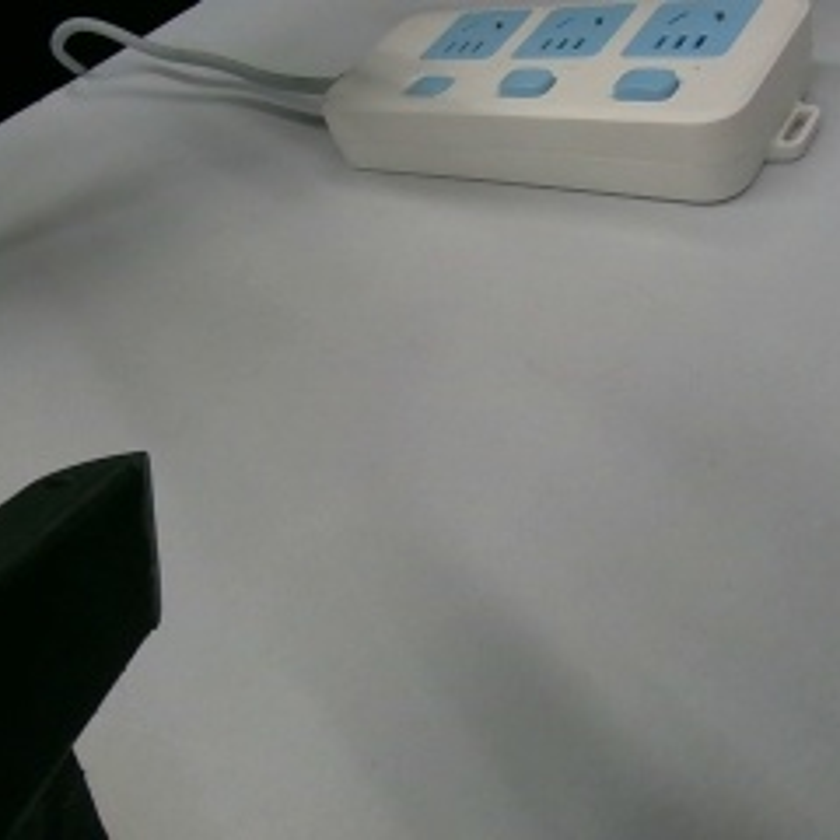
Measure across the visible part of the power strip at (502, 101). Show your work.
Actual size ≈ 16.4 cm
Endpoints: (327, 101), (799, 101)
Size in the image = 799 - 327 = 472 px
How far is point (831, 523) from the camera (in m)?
0.15
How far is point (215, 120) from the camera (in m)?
0.39
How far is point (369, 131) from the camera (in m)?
0.28
